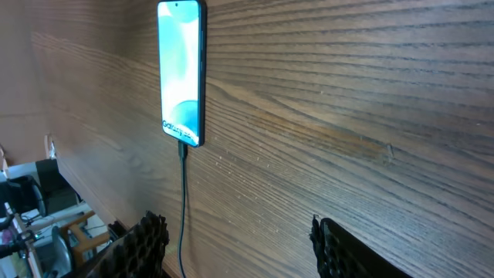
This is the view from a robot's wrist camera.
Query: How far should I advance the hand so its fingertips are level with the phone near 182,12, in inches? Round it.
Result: Measured along the approach axis, the fingertips are short of the phone near 182,12 by 8 inches.
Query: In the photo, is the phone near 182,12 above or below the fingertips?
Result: In the photo, the phone near 182,12 is above the fingertips.
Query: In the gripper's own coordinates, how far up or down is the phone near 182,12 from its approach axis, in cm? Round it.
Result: The TCP, moving up or down in the gripper's frame to center on the phone near 182,12, needs to go 8 centimeters up.
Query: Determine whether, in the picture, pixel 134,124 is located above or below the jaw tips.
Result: Pixel 134,124 appears above the jaw tips in the picture.
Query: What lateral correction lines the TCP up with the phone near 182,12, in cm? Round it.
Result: Seen from the wrist camera, the phone near 182,12 is offset from the fingertips by 7 centimeters to the left.
